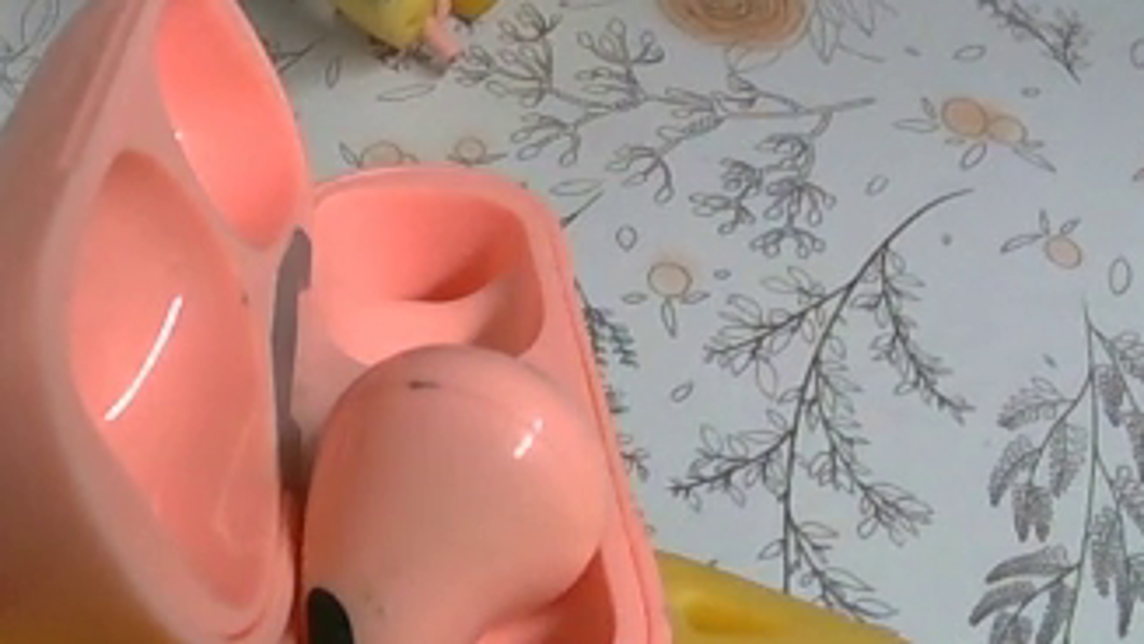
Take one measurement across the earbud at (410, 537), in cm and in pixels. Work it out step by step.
Real span ~ 1.4 cm
Opposite edges: (302, 537), (599, 537)
Span in pixels = 599 - 302 = 297 px
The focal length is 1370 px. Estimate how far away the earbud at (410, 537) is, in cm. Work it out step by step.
Distance = focal length * real span / span in pixels = 1370 * 1.4 / 297 = 6.5 cm
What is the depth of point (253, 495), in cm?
6.8
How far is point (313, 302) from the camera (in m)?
0.091
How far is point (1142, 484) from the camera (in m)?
0.259
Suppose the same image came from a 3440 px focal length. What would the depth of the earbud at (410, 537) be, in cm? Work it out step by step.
Distance = focal length * real span / span in pixels = 3440 * 1.4 / 297 = 16.2 cm
